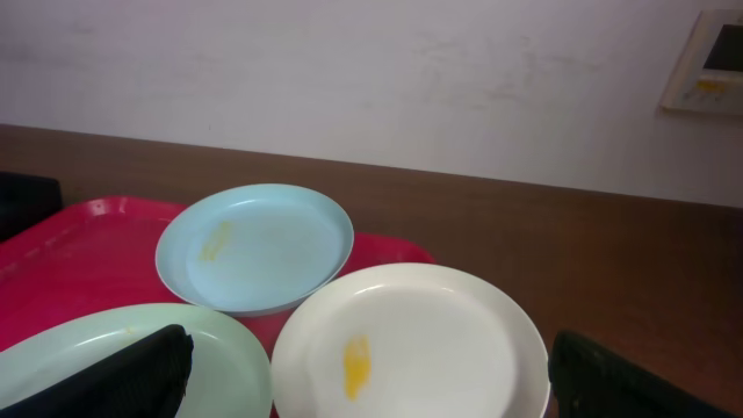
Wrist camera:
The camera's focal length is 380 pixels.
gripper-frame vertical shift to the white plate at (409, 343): Down: 0.141 m
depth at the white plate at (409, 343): 0.286 m
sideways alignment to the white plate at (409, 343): Right: 0.030 m
